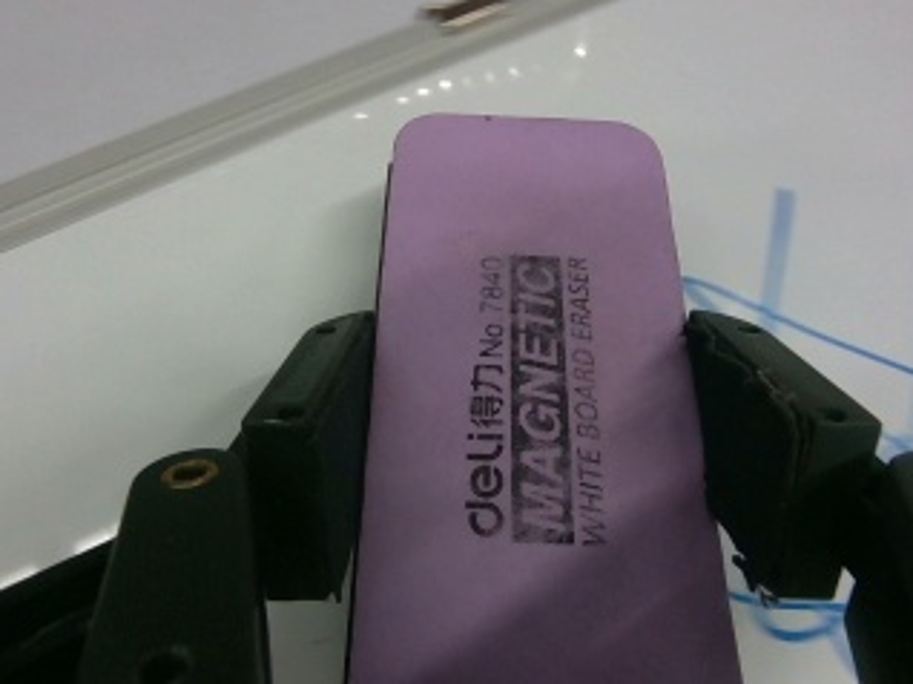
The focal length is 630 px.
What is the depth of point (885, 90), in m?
0.165
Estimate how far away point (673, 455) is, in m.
0.084
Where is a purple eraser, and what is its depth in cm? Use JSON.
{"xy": [541, 573], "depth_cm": 7.7}
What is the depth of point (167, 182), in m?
0.146
